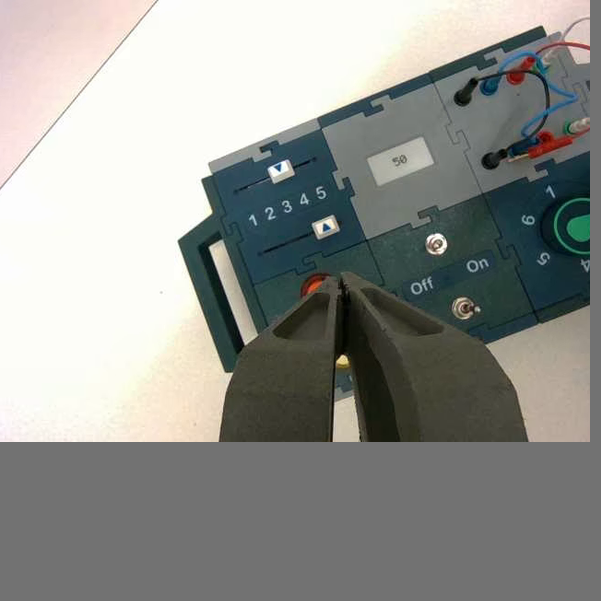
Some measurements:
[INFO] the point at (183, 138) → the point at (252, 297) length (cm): 20.1
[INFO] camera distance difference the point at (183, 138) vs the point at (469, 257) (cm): 12.0
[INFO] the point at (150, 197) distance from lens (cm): 43.8
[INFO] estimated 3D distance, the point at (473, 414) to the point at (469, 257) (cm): 27.3
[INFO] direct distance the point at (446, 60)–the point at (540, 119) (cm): 13.1
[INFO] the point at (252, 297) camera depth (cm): 34.0
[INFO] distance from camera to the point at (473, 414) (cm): 6.8
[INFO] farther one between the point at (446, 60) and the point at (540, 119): point at (446, 60)
